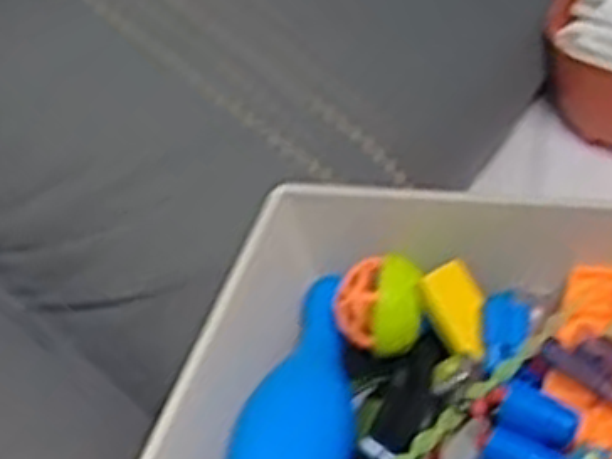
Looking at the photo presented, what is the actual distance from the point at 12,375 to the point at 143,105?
20.2 centimetres

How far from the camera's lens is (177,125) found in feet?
2.679

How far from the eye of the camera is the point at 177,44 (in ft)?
2.702

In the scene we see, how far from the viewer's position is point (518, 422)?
0.586 meters

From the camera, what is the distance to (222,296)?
2.277ft

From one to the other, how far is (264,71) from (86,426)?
0.891ft

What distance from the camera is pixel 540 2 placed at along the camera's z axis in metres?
1.087

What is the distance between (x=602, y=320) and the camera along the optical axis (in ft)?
2.166

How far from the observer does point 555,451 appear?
0.581 metres

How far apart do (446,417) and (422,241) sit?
135 millimetres

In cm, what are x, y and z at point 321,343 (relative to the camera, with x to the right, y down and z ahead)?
(1.1, 7.2, 73.9)

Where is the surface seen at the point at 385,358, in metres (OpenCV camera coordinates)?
(0.049, 0.079, 0.712)

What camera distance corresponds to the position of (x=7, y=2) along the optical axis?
0.831 meters

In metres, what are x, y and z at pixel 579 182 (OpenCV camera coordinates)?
(0.234, -0.041, 0.987)

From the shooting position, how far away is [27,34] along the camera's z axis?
0.828 metres
